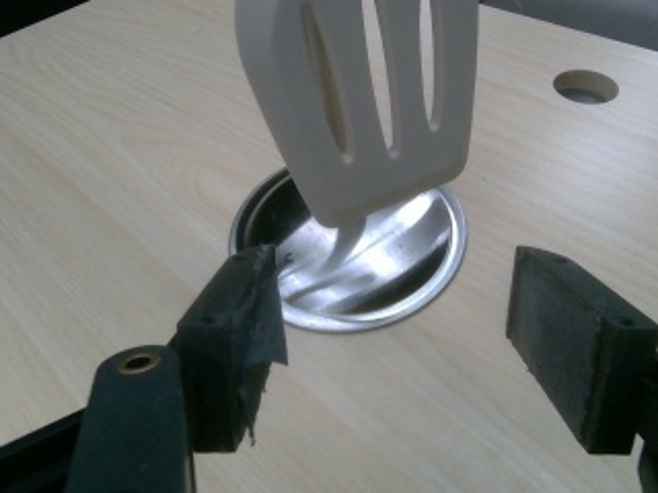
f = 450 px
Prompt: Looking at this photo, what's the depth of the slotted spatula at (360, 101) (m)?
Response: It's about 0.145 meters away.

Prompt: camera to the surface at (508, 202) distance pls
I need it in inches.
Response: Approximately 11.3 inches.

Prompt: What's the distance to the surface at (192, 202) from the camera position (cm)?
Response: Its depth is about 31.8 centimeters.

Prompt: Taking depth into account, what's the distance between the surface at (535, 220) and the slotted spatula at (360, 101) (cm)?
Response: Close to 17.9 centimeters.

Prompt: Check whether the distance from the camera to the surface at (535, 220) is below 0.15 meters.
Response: No

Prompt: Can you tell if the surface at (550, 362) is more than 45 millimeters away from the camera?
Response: Yes

